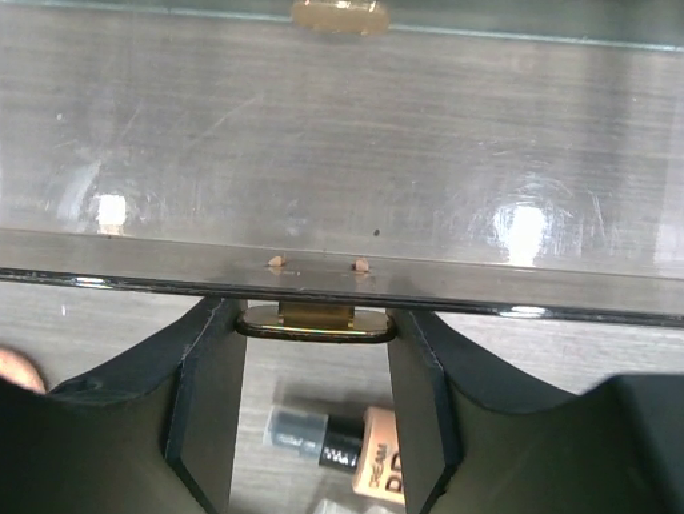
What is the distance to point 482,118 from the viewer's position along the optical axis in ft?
0.805

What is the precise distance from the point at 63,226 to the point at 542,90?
0.238m

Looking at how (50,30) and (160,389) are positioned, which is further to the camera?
(50,30)

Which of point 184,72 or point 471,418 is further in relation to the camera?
point 184,72

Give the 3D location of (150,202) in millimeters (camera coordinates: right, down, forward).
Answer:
(-92, -26, 247)

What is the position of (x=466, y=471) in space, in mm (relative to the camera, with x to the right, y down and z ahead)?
(17, 29, 72)

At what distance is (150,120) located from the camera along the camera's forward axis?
0.244 meters

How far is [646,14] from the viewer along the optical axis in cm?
21.1

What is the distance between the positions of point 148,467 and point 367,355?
0.622 ft

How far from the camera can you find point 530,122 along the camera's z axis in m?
0.246

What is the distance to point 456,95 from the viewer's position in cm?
24.5

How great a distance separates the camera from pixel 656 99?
245 millimetres

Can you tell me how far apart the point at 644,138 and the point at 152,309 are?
248 mm

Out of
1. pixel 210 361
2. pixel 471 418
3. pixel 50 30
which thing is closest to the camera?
pixel 471 418

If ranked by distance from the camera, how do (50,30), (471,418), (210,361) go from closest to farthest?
(471,418), (210,361), (50,30)

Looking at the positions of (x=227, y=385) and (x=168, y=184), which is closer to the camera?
(x=227, y=385)

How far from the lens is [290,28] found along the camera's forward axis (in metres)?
0.242

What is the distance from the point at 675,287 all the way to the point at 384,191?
0.466 ft

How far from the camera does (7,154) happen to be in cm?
24.5

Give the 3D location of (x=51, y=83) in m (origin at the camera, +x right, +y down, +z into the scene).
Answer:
(-0.140, -0.084, 0.243)

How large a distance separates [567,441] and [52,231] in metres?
0.258

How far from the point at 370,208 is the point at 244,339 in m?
0.125

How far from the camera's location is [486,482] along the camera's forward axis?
2.54 inches
